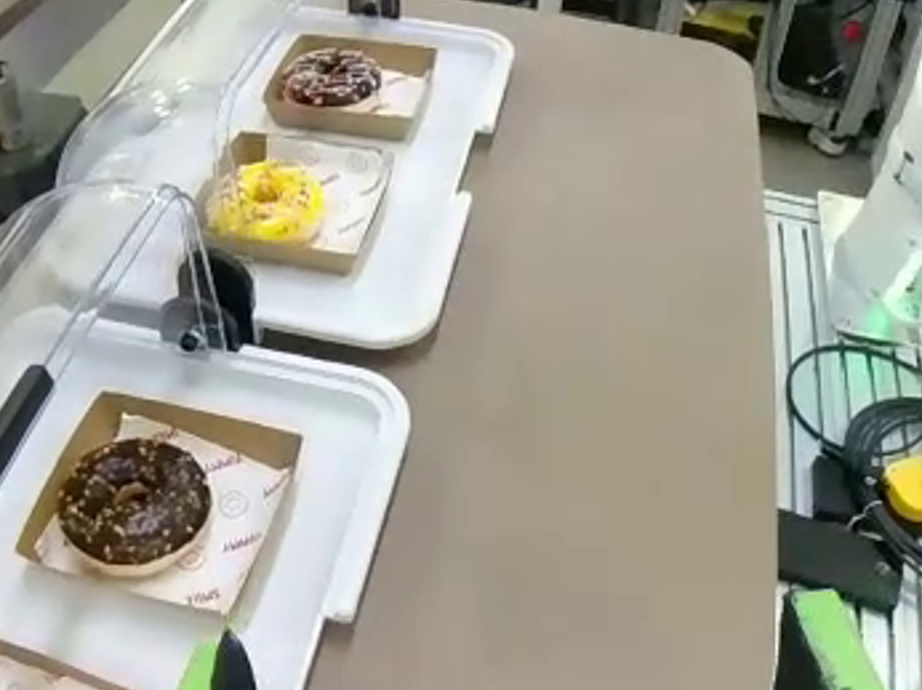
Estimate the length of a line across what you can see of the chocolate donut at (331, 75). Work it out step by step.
True span ≈ 8.5 cm
Edges: (286, 77), (379, 77)
Span in pixels = 379 - 286 = 93 px
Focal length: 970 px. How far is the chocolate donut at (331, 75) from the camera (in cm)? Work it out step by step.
Distance = focal length × true span / span in pixels = 970 × 8.5 / 93 = 88.7 cm
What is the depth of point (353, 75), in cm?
86.0
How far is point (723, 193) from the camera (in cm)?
83.8
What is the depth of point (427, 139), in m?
0.844
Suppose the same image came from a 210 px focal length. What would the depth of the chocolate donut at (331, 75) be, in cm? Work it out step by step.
Distance = focal length × true span / span in pixels = 210 × 8.5 / 93 = 19.2 cm
